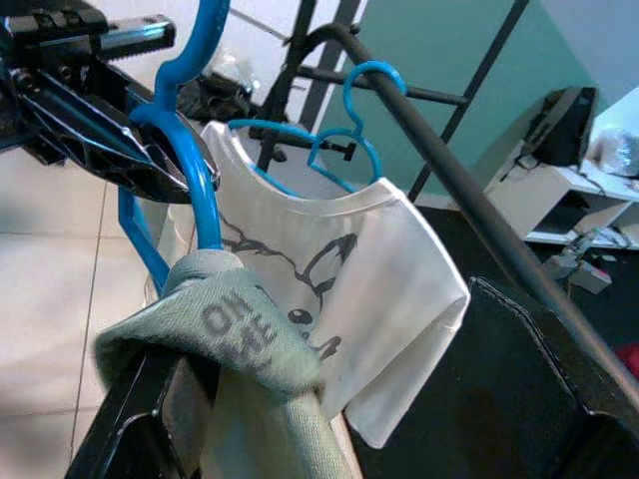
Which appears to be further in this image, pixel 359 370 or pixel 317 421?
pixel 359 370

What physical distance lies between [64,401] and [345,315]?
84.0 cm

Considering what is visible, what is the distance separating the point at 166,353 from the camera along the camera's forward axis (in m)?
0.072

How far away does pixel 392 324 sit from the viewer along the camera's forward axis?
1.311 ft

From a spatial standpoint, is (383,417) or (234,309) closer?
(234,309)

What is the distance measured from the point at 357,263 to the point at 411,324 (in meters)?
0.078

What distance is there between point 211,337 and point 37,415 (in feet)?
3.553

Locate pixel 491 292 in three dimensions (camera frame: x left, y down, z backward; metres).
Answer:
(-0.041, 0.014, -0.095)

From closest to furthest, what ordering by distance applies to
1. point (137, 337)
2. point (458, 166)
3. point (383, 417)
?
point (137, 337), point (458, 166), point (383, 417)

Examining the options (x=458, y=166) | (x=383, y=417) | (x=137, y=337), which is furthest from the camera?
(x=383, y=417)

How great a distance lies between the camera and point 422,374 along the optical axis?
1.300ft

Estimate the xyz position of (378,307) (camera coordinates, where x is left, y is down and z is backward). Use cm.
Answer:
(-6.2, 7.4, -40.6)

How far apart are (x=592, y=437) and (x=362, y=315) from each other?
36.2 centimetres

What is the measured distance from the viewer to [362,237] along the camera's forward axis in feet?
1.270

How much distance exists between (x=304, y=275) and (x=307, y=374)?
0.380 metres

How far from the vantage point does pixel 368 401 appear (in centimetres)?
44.8

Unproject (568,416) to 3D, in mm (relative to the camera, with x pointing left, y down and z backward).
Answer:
(-42, 30, -66)

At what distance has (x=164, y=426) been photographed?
0.066 metres

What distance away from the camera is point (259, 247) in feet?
1.670

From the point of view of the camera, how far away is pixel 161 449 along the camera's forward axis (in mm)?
67

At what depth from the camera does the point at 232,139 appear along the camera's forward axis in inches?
19.05

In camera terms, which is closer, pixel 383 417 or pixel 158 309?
pixel 158 309

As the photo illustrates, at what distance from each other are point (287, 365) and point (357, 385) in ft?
1.294
